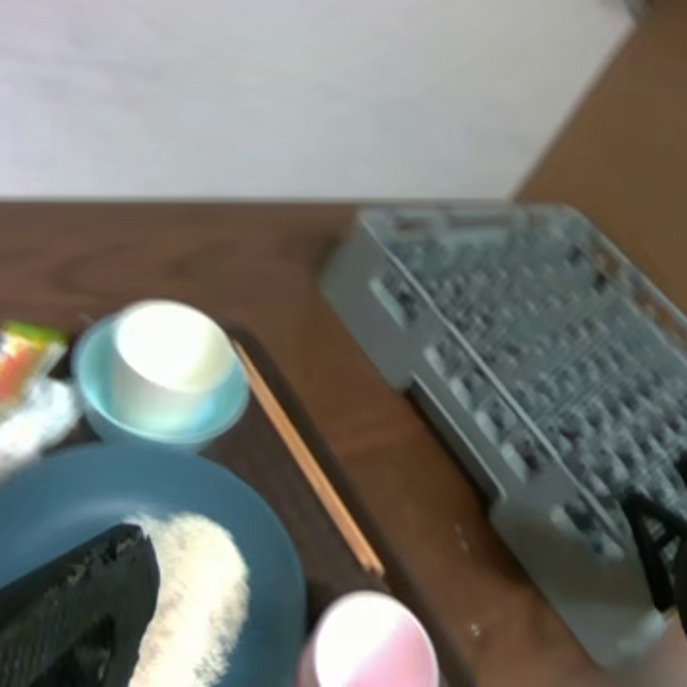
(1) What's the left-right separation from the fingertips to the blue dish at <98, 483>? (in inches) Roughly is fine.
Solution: left by 8 inches
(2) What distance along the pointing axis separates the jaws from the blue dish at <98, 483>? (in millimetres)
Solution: 243 millimetres
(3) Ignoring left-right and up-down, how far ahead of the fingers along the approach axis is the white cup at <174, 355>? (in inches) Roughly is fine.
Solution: 12 inches
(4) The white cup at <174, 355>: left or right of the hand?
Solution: left
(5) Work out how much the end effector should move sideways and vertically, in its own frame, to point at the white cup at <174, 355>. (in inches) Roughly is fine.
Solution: left by 7 inches; down by 5 inches
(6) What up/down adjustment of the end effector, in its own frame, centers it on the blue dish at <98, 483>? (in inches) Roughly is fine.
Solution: down by 7 inches
